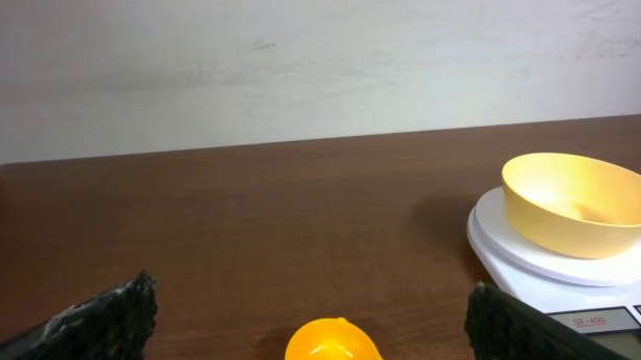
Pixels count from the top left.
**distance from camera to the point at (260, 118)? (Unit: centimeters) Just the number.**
60.3

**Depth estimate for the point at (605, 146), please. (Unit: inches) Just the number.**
21.2

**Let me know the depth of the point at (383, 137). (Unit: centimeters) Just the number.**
61.7

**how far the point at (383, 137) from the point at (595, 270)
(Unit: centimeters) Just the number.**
39.3

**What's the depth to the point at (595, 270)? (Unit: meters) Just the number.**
0.270

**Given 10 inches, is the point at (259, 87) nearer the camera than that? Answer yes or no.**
No

